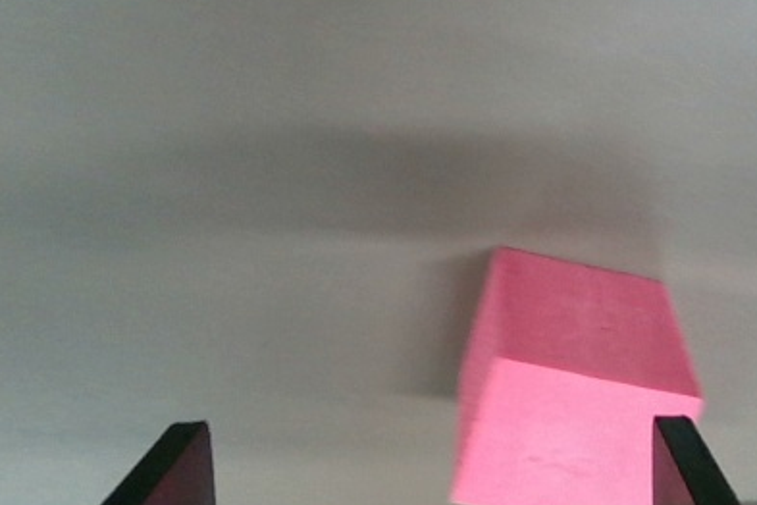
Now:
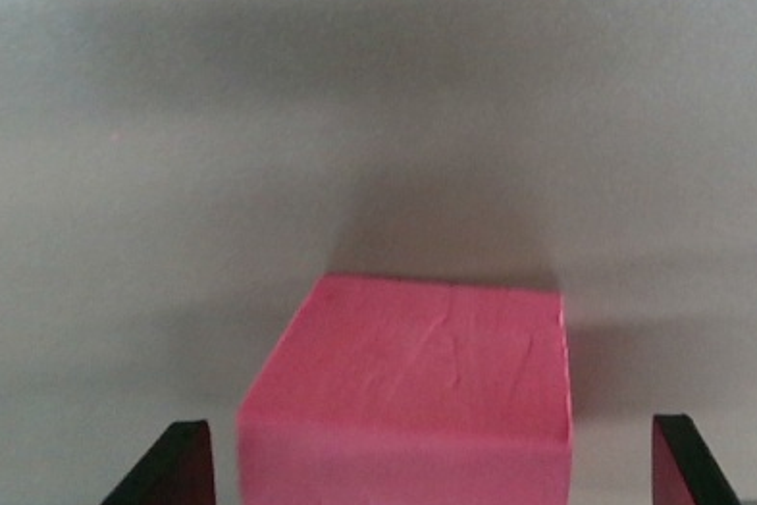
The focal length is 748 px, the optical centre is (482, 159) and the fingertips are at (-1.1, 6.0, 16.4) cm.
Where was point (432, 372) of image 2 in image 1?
[602, 334]
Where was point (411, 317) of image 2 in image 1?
[573, 290]
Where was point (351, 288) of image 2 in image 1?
[522, 261]
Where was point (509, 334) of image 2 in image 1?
[644, 314]
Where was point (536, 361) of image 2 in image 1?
[666, 337]
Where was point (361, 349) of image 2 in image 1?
[551, 312]
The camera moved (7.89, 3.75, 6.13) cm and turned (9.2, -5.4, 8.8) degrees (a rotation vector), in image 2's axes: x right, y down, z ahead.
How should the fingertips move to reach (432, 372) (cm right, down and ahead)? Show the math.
In image 1: (602, 334)
Lens distortion: small
Corrected for the turn = (602, 334) rotated by (-9.2, 5.4, -8.8) degrees = (721, 444)
Parallax in x = 721 − 432 = 289 px
Pixels from centre = 721 − 482 = 239 px
Depth = (focal length × move right − pixels from centre × move ahead) ÷ parallax = (748 × 7.89 − 239 × 6.13) ÷ 289 = (5901.72 − 1465.07) ÷ 289 = 4436.65 ÷ 289 = 15.4 cm
Right of the camera = (x − centre x) × depth ÷ focal length = (432 − 482) × 15.4 ÷ 748 = -1.0 cm
Down from the camera = (y − centre y) × depth ÷ focal length = (372 − 159) × 15.4 ÷ 748 = 4.4 cm
Offset = (right, down, depth) − fingertips = (-1.0, 4.4, 15.4) − (-1.1, 6.0, 16.4) = (0.1, -1.6, -1.0) cm
Between the fingers? maybe
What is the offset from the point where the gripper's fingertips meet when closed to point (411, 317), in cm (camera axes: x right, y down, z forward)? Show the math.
In image 1: (573, 290)
Lens distortion: small
Corrected for the turn = (573, 290) rotated by (-9.2, 5.4, -8.8) degrees = (681, 399)
Parallax in x = 681 − 411 = 270 px
Pixels from centre = 681 − 482 = 199 px
Depth = (focal length × move right − pixels from centre × move ahead) ÷ parallax = (748 × 7.89 − 199 × 6.13) ÷ 270 = (5901.72 − 1219.87) ÷ 270 = 4681.85 ÷ 270 = 17.3 cm
Right of the camera = (x − centre x) × depth ÷ focal length = (411 − 482) × 17.3 ÷ 748 = -1.6 cm
Down from the camera = (y − centre y) × depth ÷ focal length = (317 − 159) × 17.3 ÷ 748 = 3.7 cm
Offset = (right, down, depth) − fingertips = (-1.6, 3.7, 17.3) − (-1.1, 6.0, 16.4) = (-0.5, -2.3, 0.9) cm
Between the fingers? no
